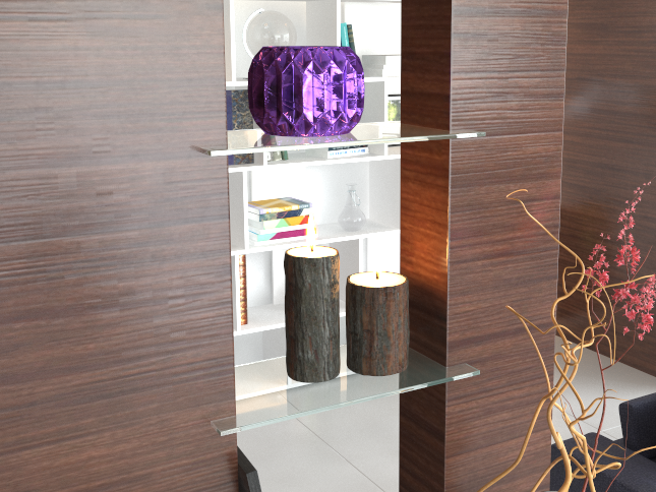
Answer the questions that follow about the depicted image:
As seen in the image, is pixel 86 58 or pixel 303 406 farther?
pixel 303 406

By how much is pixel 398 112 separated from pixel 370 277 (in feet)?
11.3

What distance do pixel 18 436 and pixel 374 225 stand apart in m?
3.51

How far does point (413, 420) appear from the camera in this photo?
119 cm

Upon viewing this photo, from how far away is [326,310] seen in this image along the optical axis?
1.05m

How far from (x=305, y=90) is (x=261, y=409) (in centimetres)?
35

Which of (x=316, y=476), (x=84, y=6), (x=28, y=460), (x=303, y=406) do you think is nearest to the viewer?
(x=84, y=6)

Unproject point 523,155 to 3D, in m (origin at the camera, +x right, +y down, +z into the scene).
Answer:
(0.24, -0.11, 1.10)

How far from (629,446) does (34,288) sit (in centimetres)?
214

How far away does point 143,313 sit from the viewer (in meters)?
0.91

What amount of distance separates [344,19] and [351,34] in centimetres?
22

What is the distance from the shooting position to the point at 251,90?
101 cm

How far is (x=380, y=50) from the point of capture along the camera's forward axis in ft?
14.1

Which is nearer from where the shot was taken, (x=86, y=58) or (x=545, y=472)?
(x=86, y=58)

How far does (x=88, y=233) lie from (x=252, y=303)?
345 centimetres

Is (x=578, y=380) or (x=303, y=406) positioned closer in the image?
(x=303, y=406)

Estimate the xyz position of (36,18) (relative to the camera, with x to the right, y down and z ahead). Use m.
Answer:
(-0.26, -0.20, 0.81)

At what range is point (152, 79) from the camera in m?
0.87

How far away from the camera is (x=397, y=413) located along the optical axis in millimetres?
4015

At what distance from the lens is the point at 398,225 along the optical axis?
426 cm

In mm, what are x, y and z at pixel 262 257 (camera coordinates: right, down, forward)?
(-306, 53, 4274)

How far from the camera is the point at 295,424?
3.92 m

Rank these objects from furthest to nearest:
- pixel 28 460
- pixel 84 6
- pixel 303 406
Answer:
pixel 303 406 → pixel 28 460 → pixel 84 6
